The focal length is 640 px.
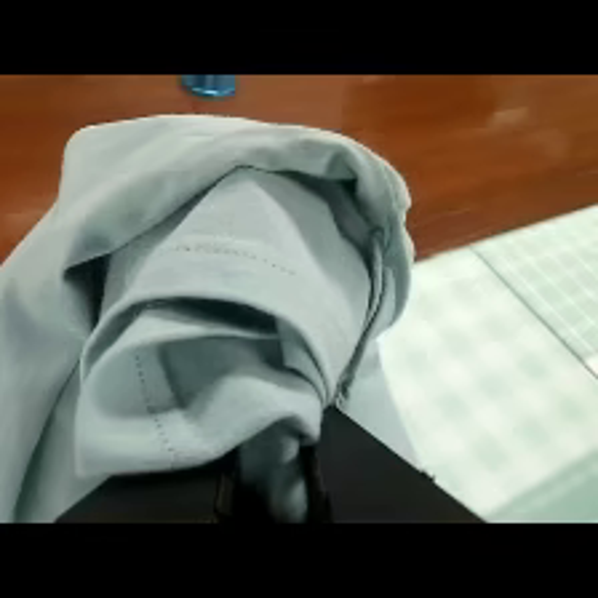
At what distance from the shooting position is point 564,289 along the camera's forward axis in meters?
1.02

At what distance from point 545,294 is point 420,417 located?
34.9 cm

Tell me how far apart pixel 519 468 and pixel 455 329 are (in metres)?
0.22

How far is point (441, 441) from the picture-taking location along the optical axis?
2.588 feet

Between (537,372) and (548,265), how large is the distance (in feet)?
0.78

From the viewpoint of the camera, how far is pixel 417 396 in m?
0.83

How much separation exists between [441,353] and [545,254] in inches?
12.86

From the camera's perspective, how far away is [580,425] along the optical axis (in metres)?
0.85

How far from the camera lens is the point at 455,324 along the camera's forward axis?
0.93 metres

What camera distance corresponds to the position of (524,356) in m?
0.91

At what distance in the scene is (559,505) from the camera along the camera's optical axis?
2.514 ft

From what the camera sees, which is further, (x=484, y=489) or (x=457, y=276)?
(x=457, y=276)

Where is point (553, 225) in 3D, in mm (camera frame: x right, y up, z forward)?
(482, 147, 1123)

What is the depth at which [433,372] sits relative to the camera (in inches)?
33.80

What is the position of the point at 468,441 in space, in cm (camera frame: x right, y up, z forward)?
(23.6, -16.5, 79.7)

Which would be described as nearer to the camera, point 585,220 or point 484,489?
point 484,489

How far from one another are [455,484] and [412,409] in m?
0.10

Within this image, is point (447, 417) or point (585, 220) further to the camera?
point (585, 220)

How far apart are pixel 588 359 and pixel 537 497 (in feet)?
0.85

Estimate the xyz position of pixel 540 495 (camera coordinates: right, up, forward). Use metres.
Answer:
(0.315, -0.224, 0.771)

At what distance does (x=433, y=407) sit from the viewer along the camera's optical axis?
0.82 m
